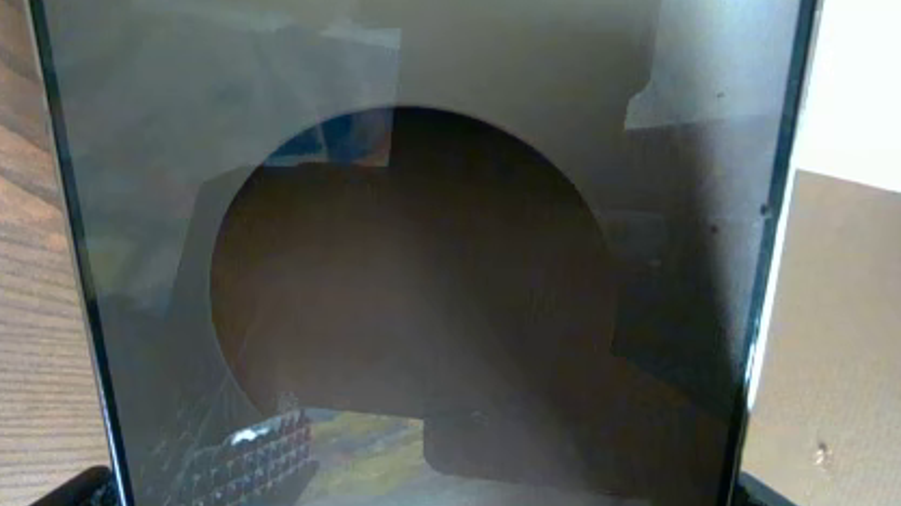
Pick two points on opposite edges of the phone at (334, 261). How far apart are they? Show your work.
Actual size ≈ 7.7 cm
Endpoints: (76, 261), (770, 261)
Size in pixels = 770 - 76 = 694 px
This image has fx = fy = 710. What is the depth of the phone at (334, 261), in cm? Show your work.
Distance = focal length × actual size / size in pixels = 710 × 7.7 / 694 = 7.9 cm
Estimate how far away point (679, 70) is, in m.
0.070
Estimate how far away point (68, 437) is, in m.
0.299
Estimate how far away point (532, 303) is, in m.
0.079
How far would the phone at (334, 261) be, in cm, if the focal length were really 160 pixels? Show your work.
Distance = focal length × actual size / size in pixels = 160 × 7.7 / 694 = 1.8 cm
